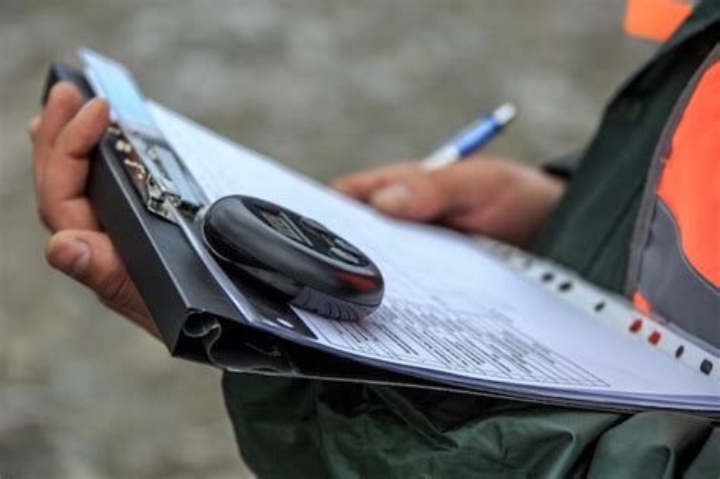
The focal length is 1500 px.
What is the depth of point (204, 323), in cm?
52.1
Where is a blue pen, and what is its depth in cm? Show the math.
Location: (471, 137)
Endpoints: (423, 168), (517, 108)
Size in the image = sqrt((517 - 423)**2 + (168 - 108)**2) = 112 px
Actual size ~ 7.0 cm
Depth = focal length * actual size / size in the image = 1500 * 7.0 / 112 = 93.8 cm
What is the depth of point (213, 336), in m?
0.521
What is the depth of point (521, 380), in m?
0.547
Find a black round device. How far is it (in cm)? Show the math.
Location: (293, 257)
Endpoints: (207, 212), (380, 301)
Size in the image = sqrt((380 - 207)**2 + (301 - 212)**2) = 195 px
Actual size ~ 7.2 cm
Depth = focal length * actual size / size in the image = 1500 * 7.2 / 195 = 55.4 cm
